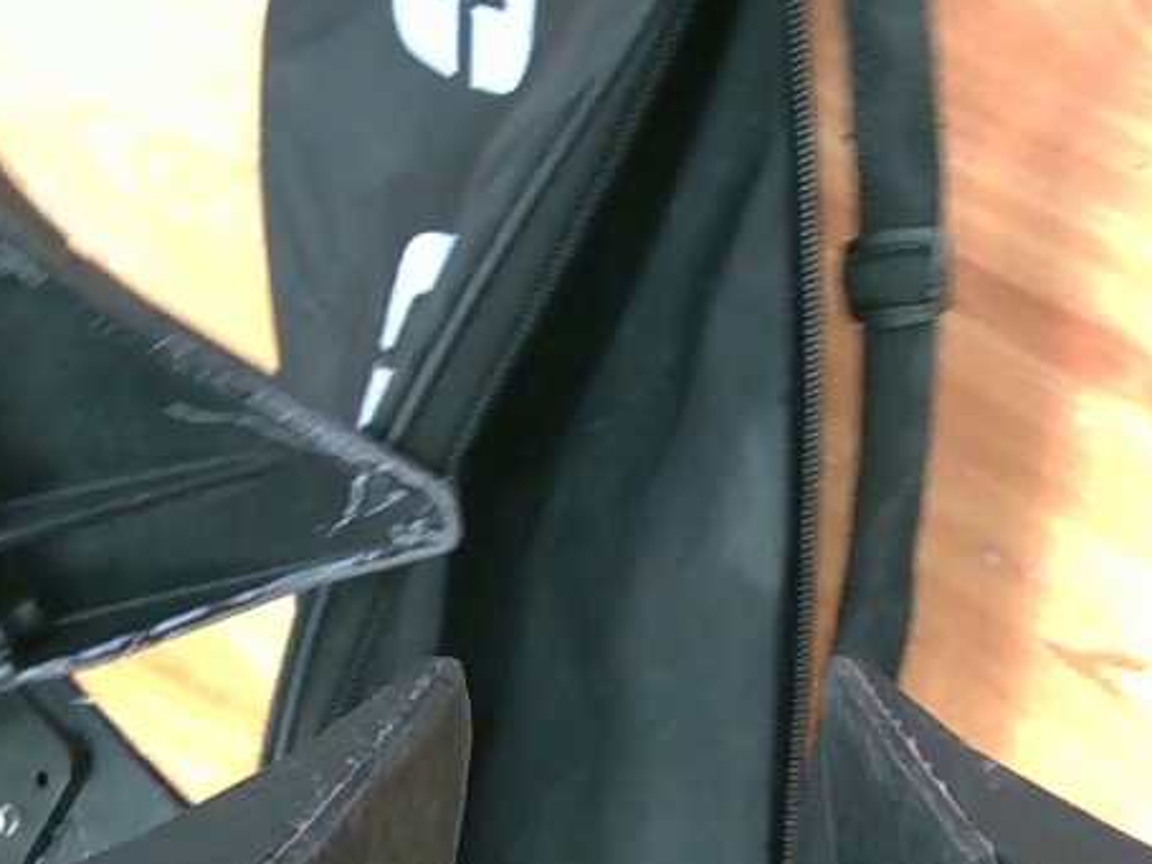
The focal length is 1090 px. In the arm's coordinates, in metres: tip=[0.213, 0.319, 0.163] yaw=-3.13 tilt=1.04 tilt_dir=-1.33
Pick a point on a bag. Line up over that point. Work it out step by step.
Bag: at (540, 165)
Going straight down, the gripper lands at: (834, 683)
Gap right in the picture ~ -0.023 m
Gap up in the picture ~ 0.090 m
Picture right, in the arm's axes = (cos(yaw), sin(yaw)) = (cos(-3.13), sin(-3.13)) = (-1.000, -0.012)
Picture up, in the arm's axes = (-sin(yaw), cos(yaw)) = (0.012, -1.000)
Move = gap right * picture right + gap up * picture up = -0.023 * (-1.000, -0.012) + 0.090 * (0.012, -1.000) = (0.024, -0.090) m
Target = tip + move = (0.213, 0.319) + (0.024, -0.090) = (0.237, 0.229) m
Distance to move = sqrt(0.024**2 + (-0.090)**2) = 0.093 m
Lined up already (within 0.02 m)? 0.093 >= 0.02, so no
